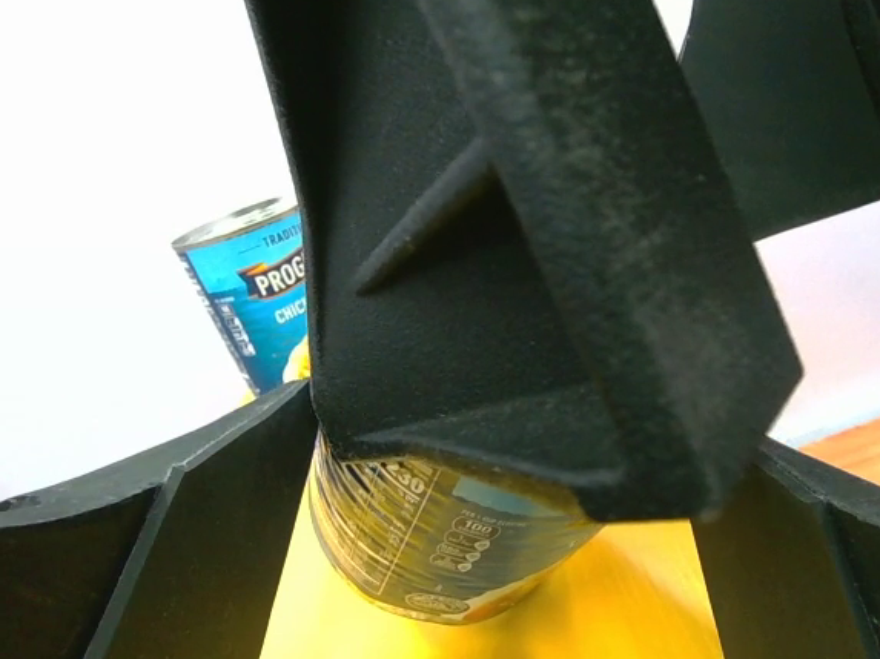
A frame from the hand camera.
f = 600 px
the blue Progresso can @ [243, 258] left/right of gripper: left
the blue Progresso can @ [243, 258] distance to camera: 27.9 centimetres
